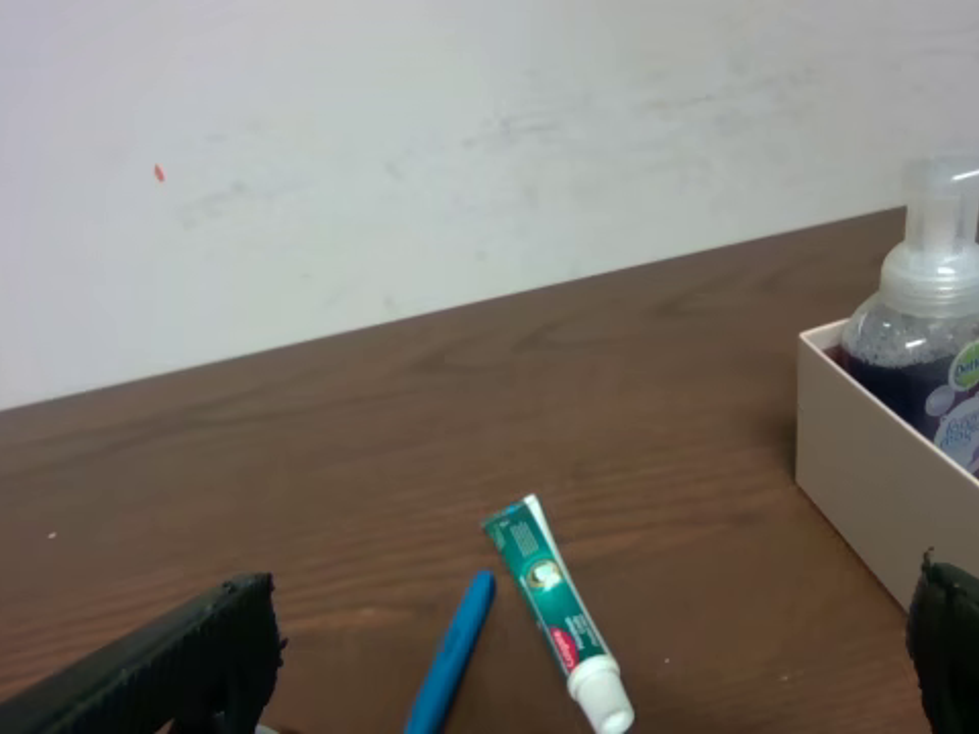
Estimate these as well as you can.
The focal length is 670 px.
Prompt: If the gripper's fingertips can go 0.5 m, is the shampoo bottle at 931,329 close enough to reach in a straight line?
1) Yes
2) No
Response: 1

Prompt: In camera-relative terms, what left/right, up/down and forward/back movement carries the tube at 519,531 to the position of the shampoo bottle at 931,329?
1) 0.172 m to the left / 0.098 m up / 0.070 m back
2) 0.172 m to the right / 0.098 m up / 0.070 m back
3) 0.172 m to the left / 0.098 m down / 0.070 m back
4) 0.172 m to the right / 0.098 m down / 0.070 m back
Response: 2

